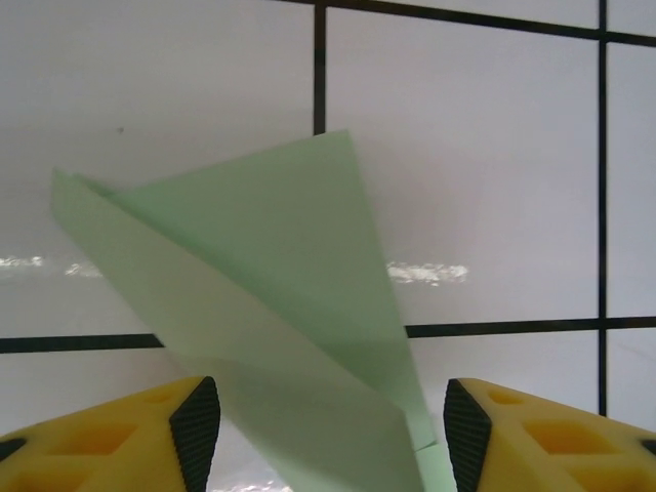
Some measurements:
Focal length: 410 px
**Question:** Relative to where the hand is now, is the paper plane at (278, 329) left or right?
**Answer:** left

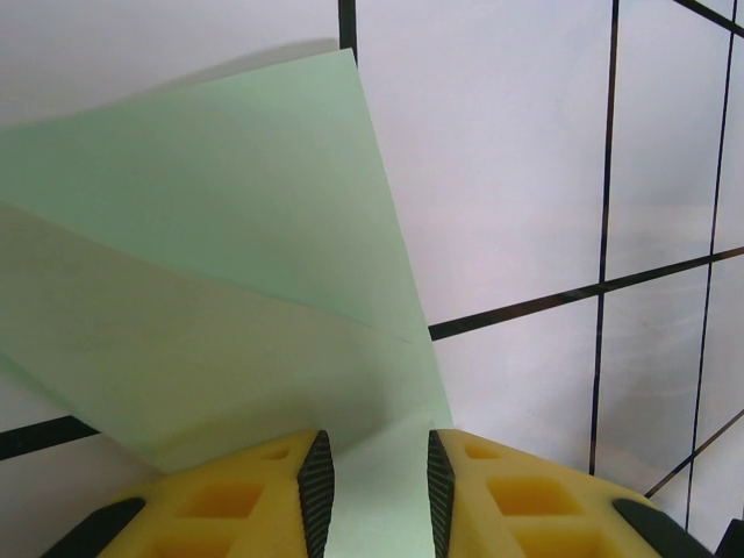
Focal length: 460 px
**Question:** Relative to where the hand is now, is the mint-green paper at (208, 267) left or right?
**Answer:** left

